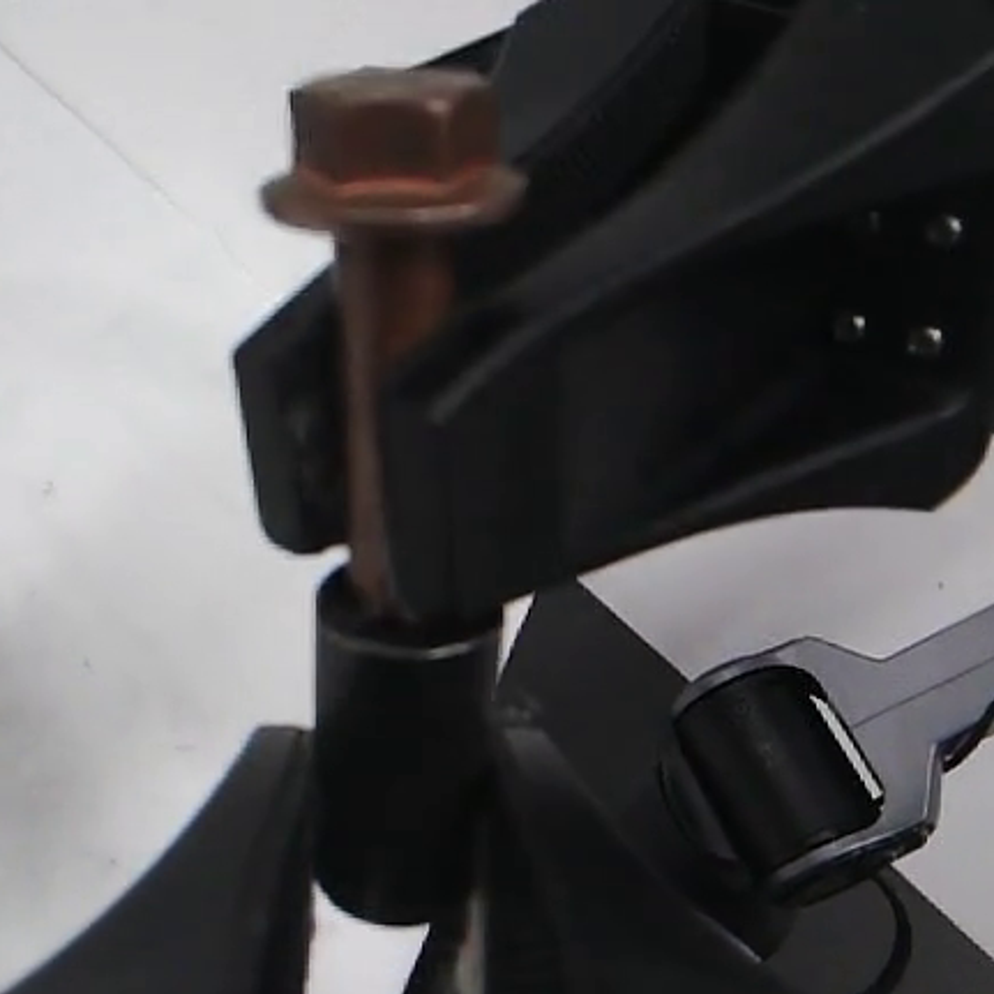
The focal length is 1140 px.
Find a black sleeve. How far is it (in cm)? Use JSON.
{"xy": [397, 773], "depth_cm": 10.5}
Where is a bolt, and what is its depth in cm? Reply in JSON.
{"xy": [381, 372], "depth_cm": 8.6}
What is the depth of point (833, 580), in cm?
73.0
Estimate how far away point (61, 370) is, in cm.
57.8
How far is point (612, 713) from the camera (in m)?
0.695
